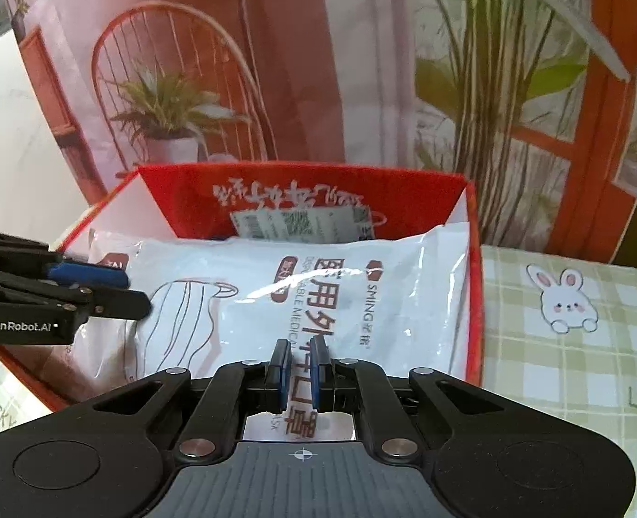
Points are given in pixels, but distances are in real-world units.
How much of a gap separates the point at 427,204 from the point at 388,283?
4.15 inches

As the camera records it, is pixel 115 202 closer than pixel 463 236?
No

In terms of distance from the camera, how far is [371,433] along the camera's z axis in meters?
0.061

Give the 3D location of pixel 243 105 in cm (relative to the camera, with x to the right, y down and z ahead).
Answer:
(-10.4, -21.7, 44.4)

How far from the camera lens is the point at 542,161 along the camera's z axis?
1.023ft

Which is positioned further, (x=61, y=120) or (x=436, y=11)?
(x=61, y=120)

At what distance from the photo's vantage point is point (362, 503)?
43mm

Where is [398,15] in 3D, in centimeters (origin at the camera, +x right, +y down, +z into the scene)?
(8.5, -24.9, 28.2)

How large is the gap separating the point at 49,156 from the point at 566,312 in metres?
1.270

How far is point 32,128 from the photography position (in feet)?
2.379

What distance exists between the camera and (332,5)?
29.9 cm

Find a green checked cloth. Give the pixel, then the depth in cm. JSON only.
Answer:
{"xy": [582, 358], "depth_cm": 23.1}

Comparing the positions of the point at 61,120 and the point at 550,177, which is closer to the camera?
the point at 550,177

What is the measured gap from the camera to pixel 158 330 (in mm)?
169

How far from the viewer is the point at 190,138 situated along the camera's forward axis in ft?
1.728

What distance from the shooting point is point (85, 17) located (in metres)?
0.400

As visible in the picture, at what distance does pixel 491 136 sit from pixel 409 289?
271 mm

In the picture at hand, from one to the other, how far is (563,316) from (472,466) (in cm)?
30.3
